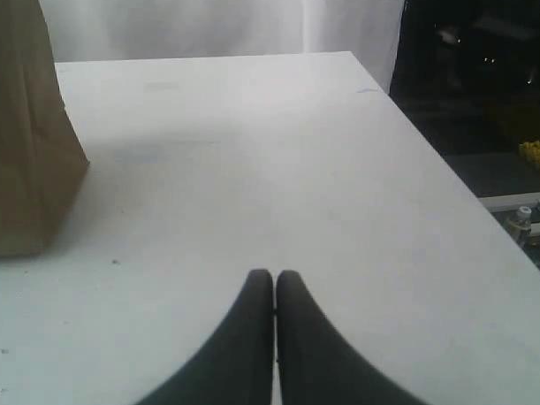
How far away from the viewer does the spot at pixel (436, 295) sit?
I'd say 324 mm.
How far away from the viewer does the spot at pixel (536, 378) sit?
I'd say 275 mm.
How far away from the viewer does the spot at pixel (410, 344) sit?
I'd say 293 mm.
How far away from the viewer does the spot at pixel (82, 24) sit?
I'd say 697 mm.
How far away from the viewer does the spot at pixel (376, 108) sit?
I'd say 557 mm.
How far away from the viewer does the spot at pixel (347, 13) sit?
I'd say 755 mm.
